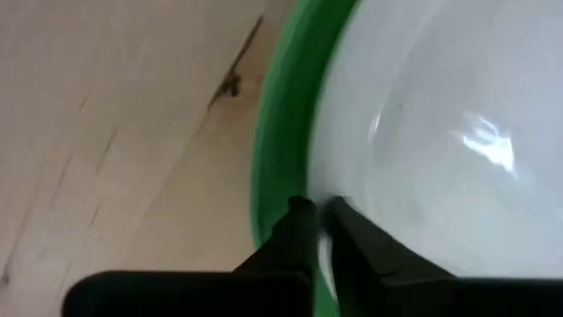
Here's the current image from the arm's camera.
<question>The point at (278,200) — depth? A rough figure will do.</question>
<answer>0.12 metres</answer>
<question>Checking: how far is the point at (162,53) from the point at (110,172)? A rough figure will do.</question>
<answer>0.05 metres</answer>
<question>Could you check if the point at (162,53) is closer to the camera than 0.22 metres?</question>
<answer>Yes</answer>
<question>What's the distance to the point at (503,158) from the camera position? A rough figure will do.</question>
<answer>0.13 metres</answer>
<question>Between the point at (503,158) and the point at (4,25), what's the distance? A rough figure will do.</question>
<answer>0.19 metres</answer>
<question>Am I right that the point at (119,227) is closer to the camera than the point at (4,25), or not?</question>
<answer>No</answer>
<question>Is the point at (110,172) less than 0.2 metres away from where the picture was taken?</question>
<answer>Yes</answer>
